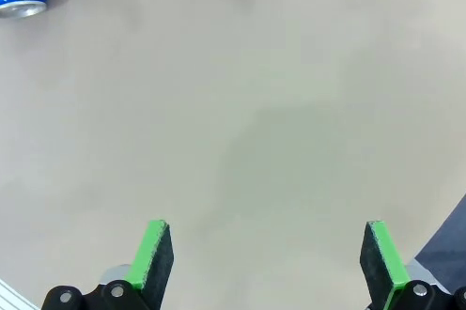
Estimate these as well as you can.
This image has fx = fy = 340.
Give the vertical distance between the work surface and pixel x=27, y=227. It's 0.0 in up.
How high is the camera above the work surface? It's 11.3 in up.
